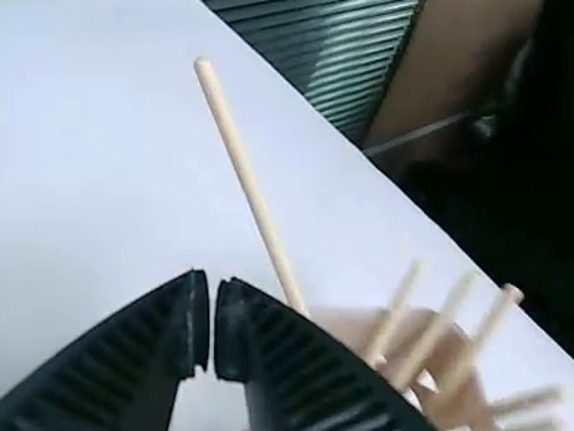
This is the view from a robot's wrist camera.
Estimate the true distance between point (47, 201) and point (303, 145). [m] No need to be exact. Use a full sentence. The actual distance between point (47, 201) and point (303, 145) is close to 0.22 m.
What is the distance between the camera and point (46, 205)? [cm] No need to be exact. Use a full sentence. The camera is separated from point (46, 205) by 45 cm.
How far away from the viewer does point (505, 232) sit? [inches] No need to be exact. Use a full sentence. The depth of point (505, 232) is 32 in.
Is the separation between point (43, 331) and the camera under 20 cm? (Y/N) N
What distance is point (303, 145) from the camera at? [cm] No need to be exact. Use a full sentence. Point (303, 145) appears at a camera distance of 57 cm.
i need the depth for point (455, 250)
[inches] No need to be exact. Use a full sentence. The depth of point (455, 250) is 21 in.
